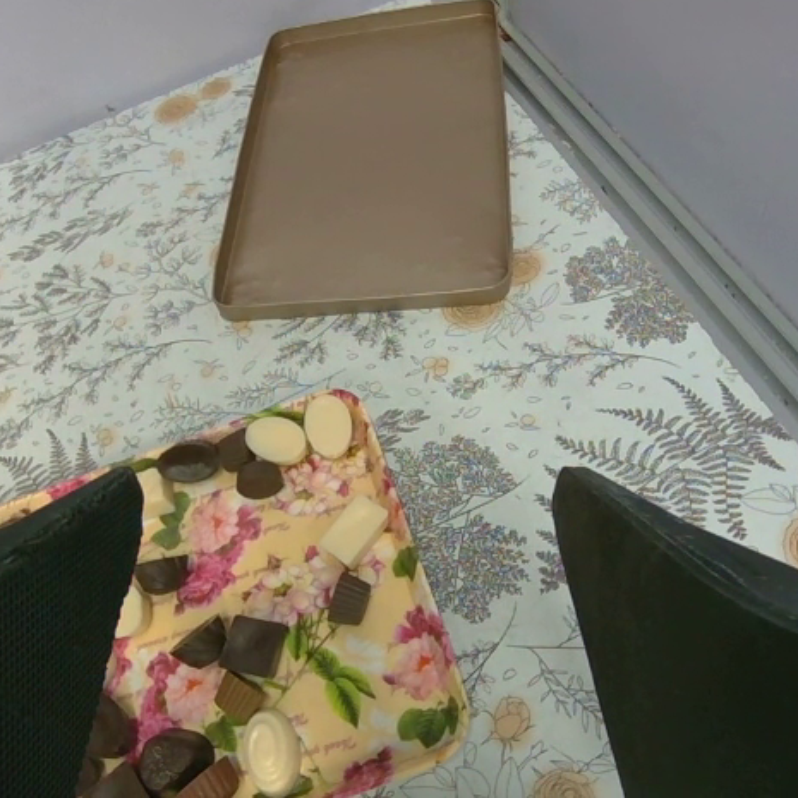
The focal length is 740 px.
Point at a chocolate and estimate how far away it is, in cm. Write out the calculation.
Pixel: (258, 635)
Edges: (227, 639), (280, 654)
Span in pixels = √((280 - 227)² + (654 - 639)²) = 55 px
True span ≈ 2.8 cm
Depth = focal length × true span / span in pixels = 740 × 2.8 / 55 = 37.7 cm
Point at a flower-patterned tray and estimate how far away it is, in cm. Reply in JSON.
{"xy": [364, 687], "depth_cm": 36.4}
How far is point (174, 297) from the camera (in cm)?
53.6
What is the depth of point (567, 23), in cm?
58.5
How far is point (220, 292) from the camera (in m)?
0.52
